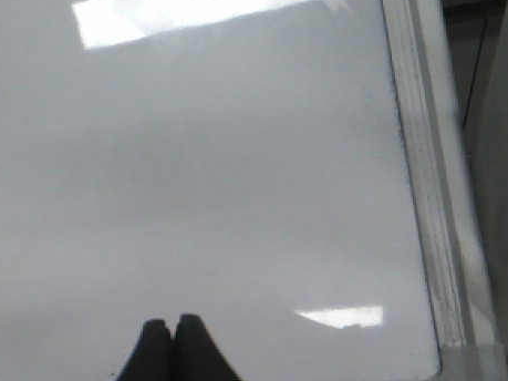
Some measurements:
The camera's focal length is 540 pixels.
1. Is the board at column 94, row 156 positioned less than 7 inches from the arm's fingertips? (Y/N)
Y
